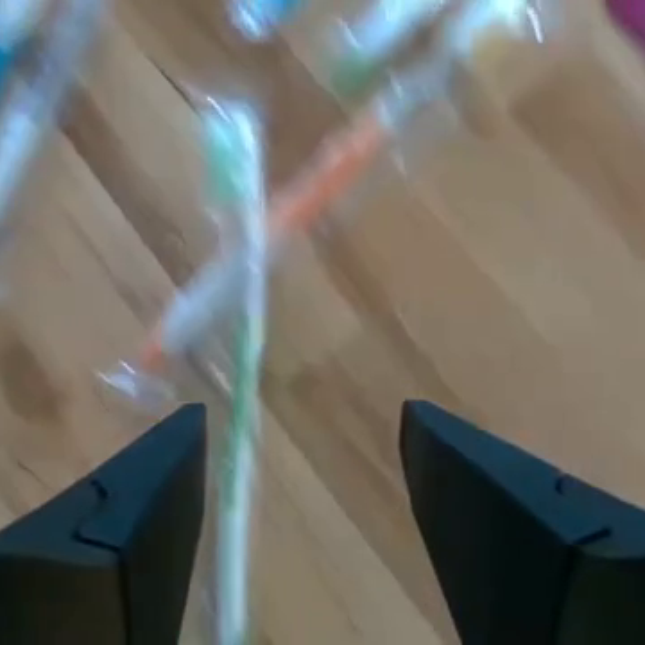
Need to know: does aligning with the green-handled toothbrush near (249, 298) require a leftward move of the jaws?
yes
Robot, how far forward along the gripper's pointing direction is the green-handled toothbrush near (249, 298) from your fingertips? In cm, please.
approx. 9.5 centimeters
